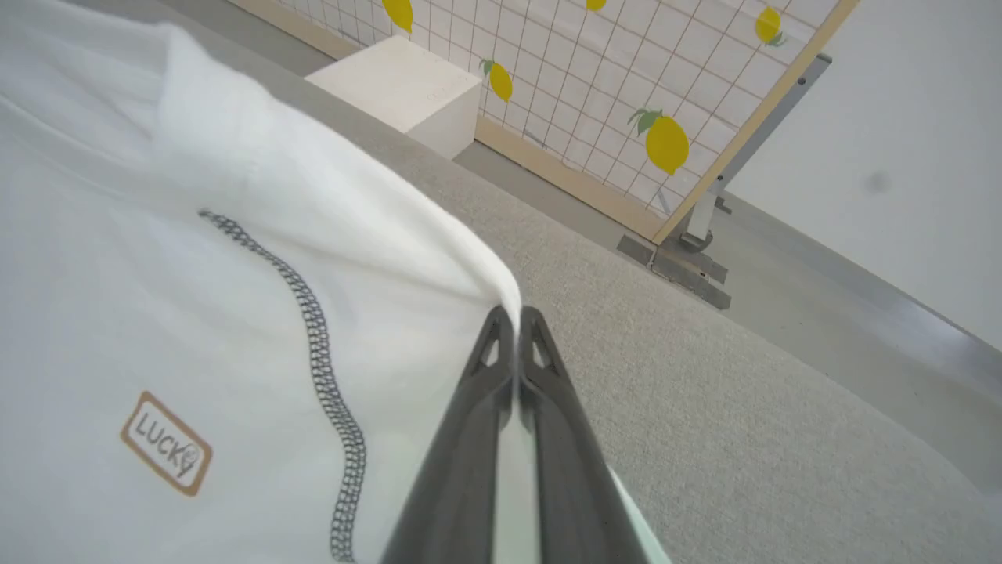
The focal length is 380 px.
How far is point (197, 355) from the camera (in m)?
0.153
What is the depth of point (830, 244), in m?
0.784
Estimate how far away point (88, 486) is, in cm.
13.1
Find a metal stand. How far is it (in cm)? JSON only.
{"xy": [704, 227], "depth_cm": 74.9}
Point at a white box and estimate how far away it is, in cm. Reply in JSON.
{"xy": [399, 87], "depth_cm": 69.9}
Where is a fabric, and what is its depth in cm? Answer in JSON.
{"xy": [156, 313], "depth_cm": 15.6}
